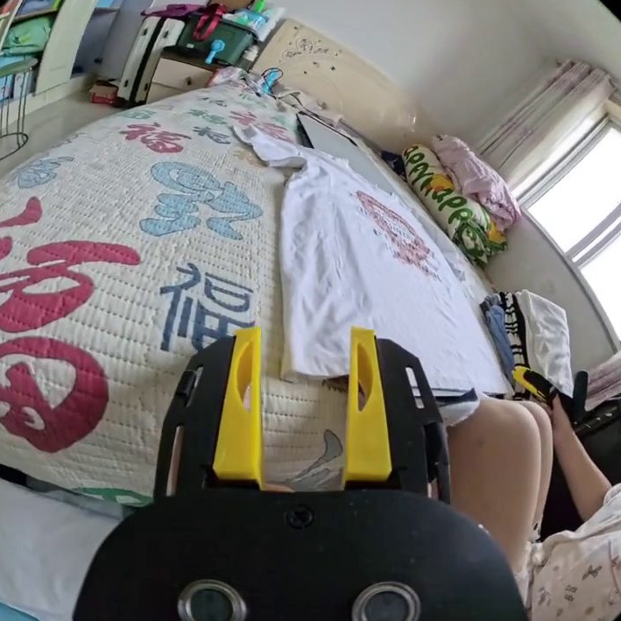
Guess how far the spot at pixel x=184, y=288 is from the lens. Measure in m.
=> 0.23
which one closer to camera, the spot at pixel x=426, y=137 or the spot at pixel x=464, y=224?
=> spot at pixel x=464, y=224
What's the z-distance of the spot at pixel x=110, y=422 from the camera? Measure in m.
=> 0.14
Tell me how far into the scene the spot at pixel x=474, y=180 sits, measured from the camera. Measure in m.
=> 1.59
